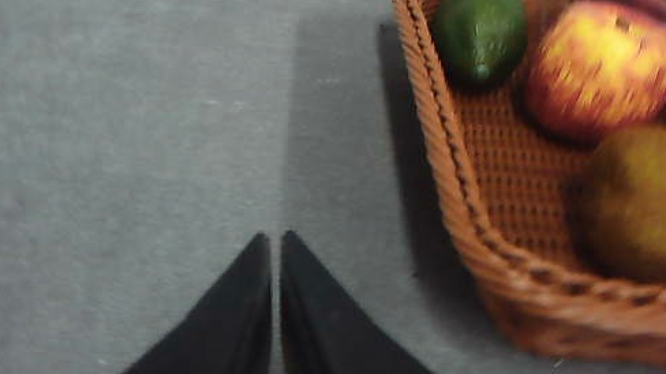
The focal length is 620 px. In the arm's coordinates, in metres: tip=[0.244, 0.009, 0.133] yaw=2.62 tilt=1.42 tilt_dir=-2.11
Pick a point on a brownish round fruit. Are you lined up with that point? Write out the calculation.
Brownish round fruit: pixel (644, 204)
Going straight down, the gripper lands: below the picture
Error right in the picture ≈ 0.147 m
Error up in the picture ≈ 0.099 m
Picture right, in the arm's axes = (cos(yaw), sin(yaw)) = (cos(2.62), sin(2.62)) = (-0.867, 0.498)
Picture up, in the arm's axes = (-sin(yaw), cos(yaw)) = (-0.498, -0.867)
Move = error right · picture right + error up · picture up = 0.147 · (-0.867, 0.498) + 0.099 · (-0.498, -0.867) = (-0.177, -0.013) m
Goal = tip + move = (0.244, 0.009) + (-0.177, -0.013) = (0.067, -0.004) m
Length of the move = √((-0.177)² + (-0.013)²) = 0.177 m
Lined up (within 0.02 m)? 0.177 ≥ 0.02, so no
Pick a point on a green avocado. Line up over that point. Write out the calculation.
Green avocado: pixel (481, 29)
Going straight down, the gripper lands: below the picture
Error right in the picture ≈ 0.121 m
Error up in the picture ≈ 0.239 m
Picture right, in the arm's axes = (cos(yaw), sin(yaw)) = (cos(2.62), sin(2.62)) = (-0.867, 0.498)
Picture up, in the arm's axes = (-sin(yaw), cos(yaw)) = (-0.498, -0.867)
Move = error right · picture right + error up · picture up = 0.121 · (-0.867, 0.498) + 0.239 · (-0.498, -0.867) = (-0.224, -0.147) m
Goal = tip + move = (0.244, 0.009) + (-0.224, -0.147) = (0.020, -0.138) m
Length of the move = √((-0.224)² + (-0.147)²) = 0.268 m
Lined up before the move (within 0.02 m)? 0.268 ≥ 0.02, so no
